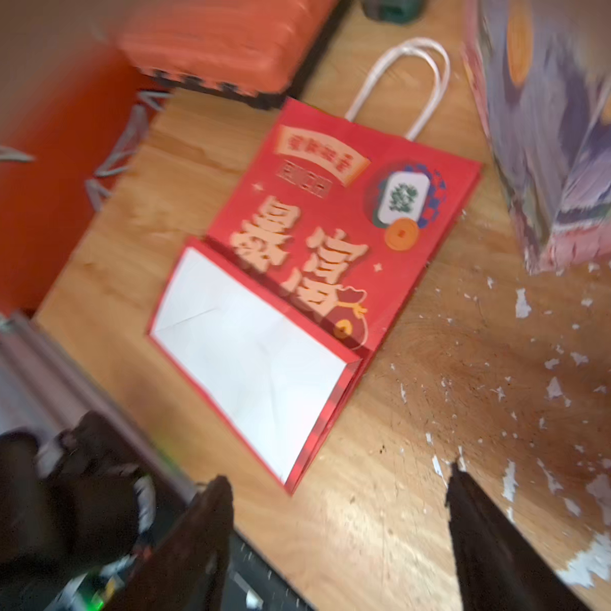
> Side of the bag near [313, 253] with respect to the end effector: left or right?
left
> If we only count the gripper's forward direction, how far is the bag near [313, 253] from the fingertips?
0.224 meters
